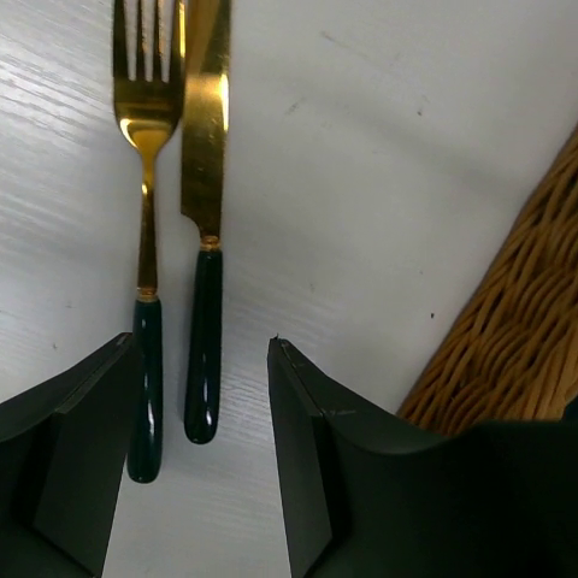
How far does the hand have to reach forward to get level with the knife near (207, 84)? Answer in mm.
Close to 76 mm.

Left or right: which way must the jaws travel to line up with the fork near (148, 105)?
The answer is left.

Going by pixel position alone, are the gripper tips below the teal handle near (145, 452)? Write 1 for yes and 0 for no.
0.

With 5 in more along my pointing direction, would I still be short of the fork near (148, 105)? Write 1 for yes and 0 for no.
0

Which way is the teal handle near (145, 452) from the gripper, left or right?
I'm going with left.

